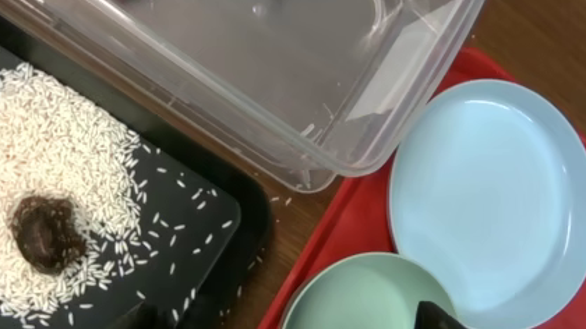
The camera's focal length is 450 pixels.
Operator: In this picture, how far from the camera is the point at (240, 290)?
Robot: Around 29.2 centimetres.
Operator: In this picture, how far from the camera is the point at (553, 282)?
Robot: Around 35.4 centimetres.
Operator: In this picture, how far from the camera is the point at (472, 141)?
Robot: Around 35.1 centimetres.
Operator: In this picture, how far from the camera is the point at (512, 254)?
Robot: Around 35.1 centimetres.
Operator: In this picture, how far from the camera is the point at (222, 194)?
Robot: Around 29.5 centimetres.
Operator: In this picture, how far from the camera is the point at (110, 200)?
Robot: Around 27.5 centimetres.
